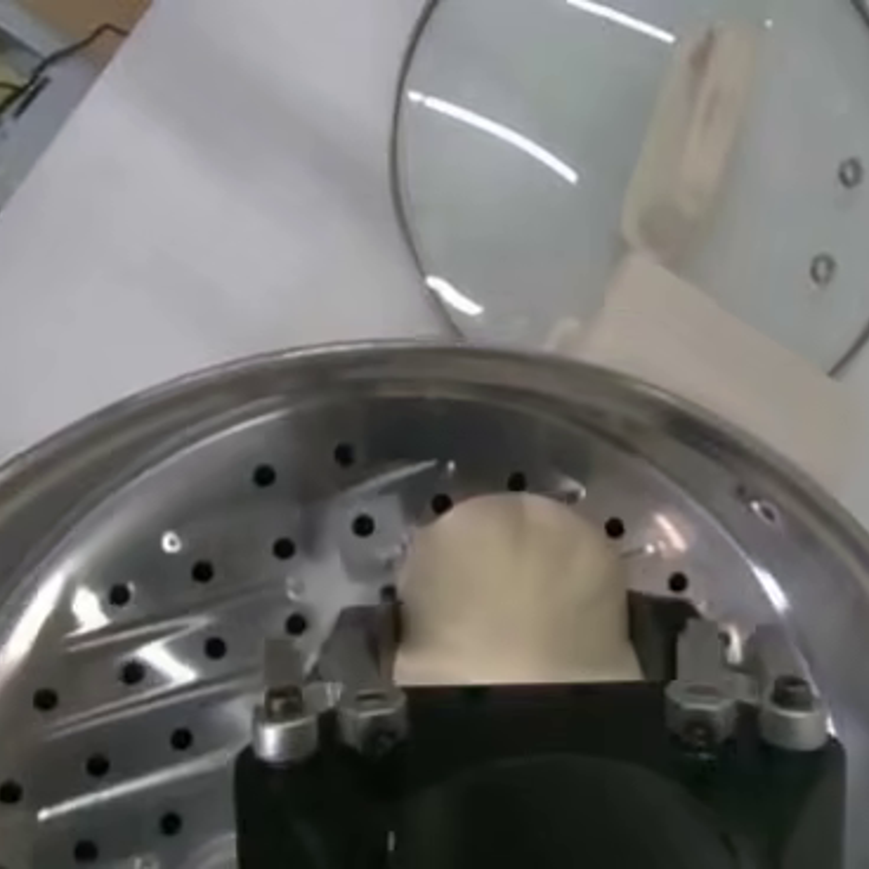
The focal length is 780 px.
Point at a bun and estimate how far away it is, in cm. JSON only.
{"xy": [508, 584], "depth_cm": 22.6}
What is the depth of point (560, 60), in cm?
39.6
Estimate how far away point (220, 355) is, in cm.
37.4
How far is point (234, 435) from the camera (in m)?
0.23
